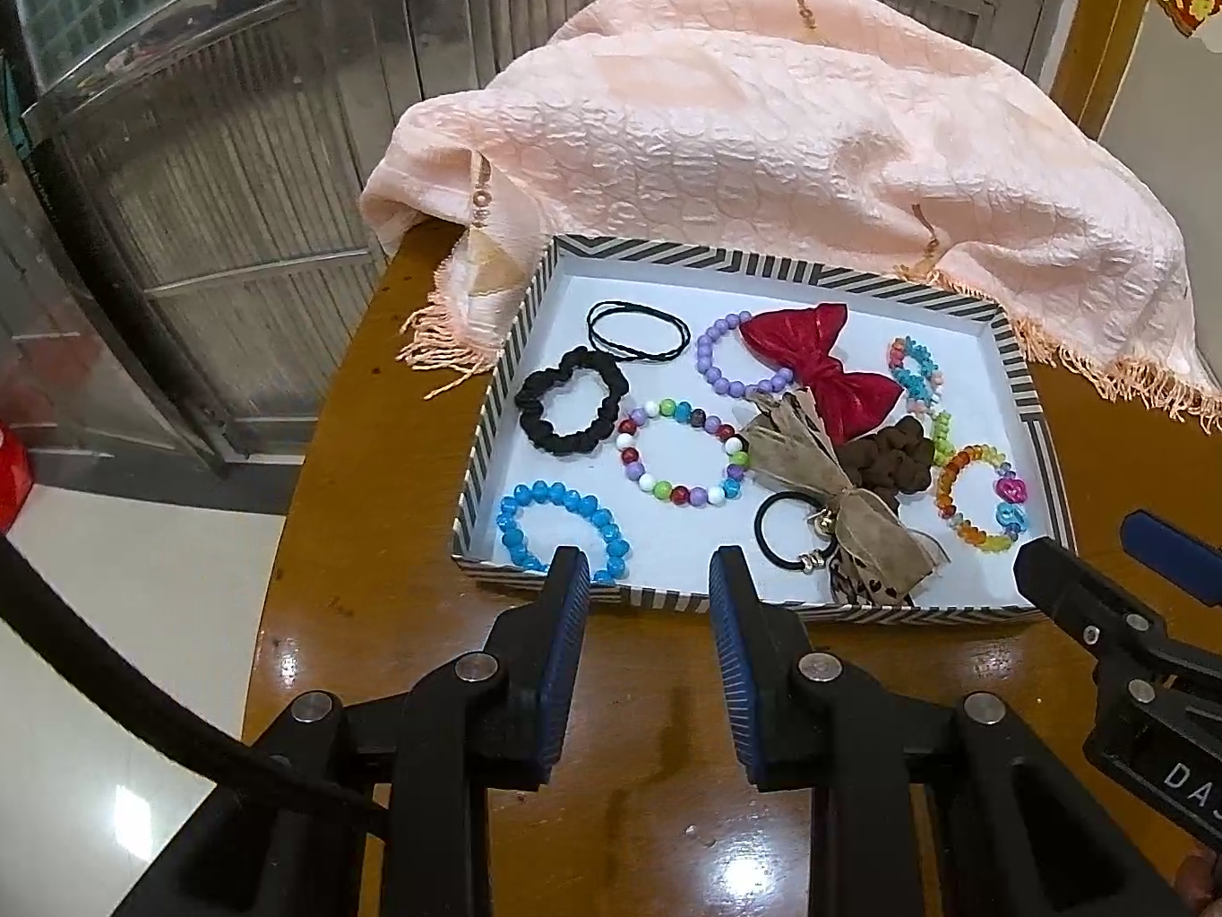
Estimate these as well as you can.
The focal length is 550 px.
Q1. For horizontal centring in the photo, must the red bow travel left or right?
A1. left

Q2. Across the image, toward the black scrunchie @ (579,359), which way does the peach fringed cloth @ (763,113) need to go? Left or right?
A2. left

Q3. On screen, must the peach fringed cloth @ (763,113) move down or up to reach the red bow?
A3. down

